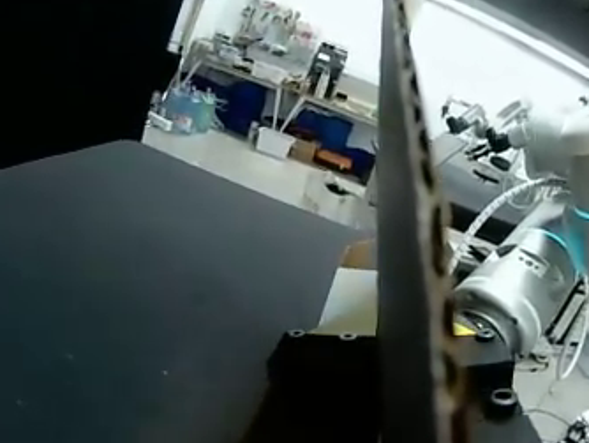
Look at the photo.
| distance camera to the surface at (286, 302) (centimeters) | 44.1 |
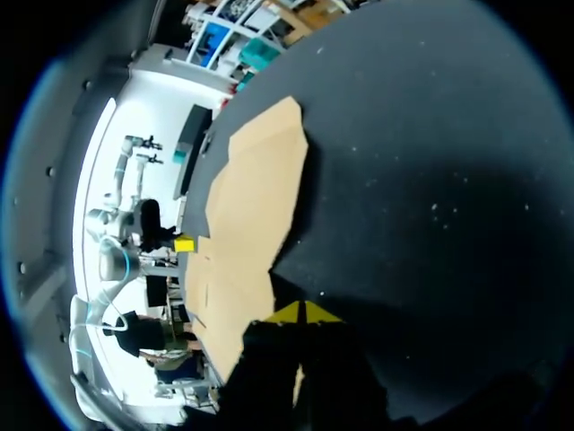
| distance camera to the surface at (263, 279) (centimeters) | 16.4 |
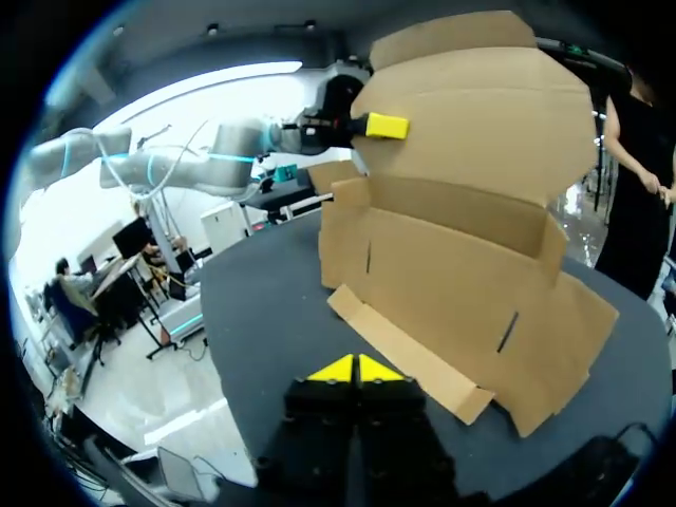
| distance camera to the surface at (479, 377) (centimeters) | 18.7 |
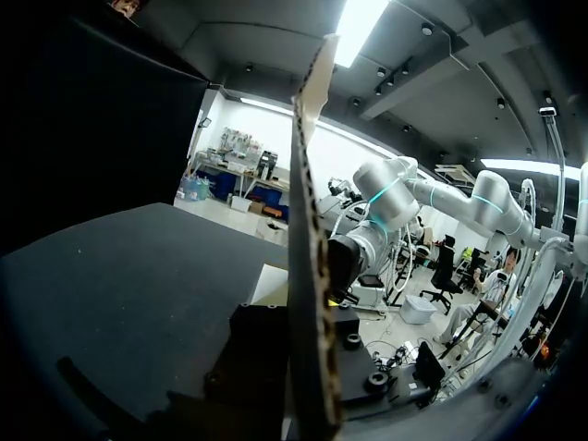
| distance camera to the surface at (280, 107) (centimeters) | 426.2 |
